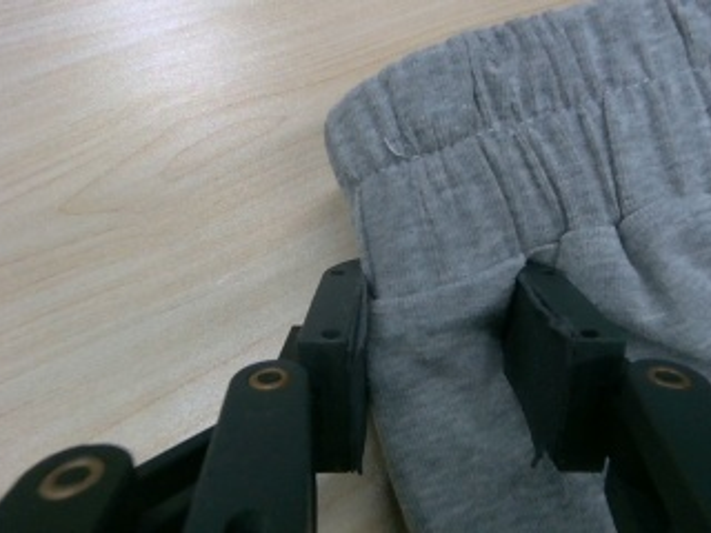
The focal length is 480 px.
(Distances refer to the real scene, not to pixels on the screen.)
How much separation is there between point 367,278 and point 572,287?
3.5 cm

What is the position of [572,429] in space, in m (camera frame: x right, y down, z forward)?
(0.031, 0.023, 0.065)

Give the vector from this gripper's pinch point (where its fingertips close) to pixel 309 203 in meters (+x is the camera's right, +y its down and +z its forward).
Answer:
(-0.032, -0.024, 0.019)

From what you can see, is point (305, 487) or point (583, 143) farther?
point (583, 143)

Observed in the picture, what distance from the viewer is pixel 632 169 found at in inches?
3.28

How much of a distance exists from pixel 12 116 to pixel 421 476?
0.149 m

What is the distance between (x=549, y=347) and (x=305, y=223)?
0.250 feet

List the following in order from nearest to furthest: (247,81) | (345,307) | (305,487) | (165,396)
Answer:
(305,487) → (345,307) → (165,396) → (247,81)

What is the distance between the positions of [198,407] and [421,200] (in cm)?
6.8

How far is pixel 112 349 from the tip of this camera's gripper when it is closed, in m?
0.077

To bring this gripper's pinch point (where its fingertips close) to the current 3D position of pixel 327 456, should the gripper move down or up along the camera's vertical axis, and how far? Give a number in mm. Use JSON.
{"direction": "down", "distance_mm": 20}

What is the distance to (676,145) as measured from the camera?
0.085 meters

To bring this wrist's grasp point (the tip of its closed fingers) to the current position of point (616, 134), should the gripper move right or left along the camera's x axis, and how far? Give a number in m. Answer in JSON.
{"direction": "right", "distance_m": 0.028}

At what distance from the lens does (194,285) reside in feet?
0.403

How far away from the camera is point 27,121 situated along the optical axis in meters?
0.146

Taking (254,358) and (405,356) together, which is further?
(254,358)

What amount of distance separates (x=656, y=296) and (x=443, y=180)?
42 mm

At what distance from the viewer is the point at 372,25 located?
157 mm

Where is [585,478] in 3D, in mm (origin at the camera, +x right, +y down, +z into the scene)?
(38, 35, 77)

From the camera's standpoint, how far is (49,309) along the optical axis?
12.2cm

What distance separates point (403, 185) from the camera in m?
0.086

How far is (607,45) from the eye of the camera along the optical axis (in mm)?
87

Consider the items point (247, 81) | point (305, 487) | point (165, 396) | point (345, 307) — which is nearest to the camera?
point (305, 487)

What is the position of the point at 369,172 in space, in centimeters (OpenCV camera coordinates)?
(0.3, -1.7, 8.9)

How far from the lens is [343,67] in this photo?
0.493 feet

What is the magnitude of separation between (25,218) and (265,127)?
66mm

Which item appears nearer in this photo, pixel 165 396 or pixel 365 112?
pixel 365 112
